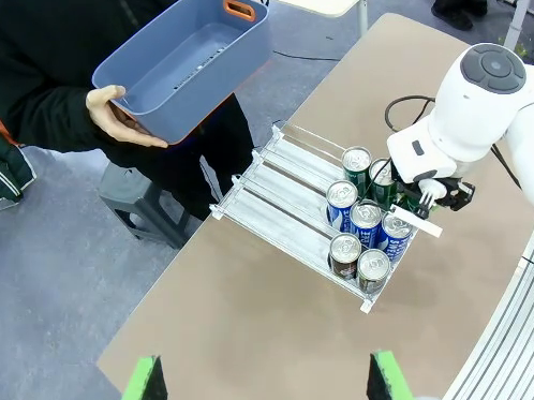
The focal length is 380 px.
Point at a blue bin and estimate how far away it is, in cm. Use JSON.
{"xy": [183, 63], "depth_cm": 65.0}
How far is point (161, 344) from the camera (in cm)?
74.6
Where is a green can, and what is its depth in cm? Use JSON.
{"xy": [355, 158], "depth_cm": 64.0}
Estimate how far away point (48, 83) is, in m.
0.618
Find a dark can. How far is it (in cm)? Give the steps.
Position in the image: (345, 246)
Opposite edges: (329, 252), (357, 258)
Apparent span = √((357 − 329)² + (258 − 252)²) = 29 px
True span ≈ 4.5 cm
Depth = focal length × true span ÷ apparent span = 380 × 4.5 ÷ 29 = 59.0 cm
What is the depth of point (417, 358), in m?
0.644
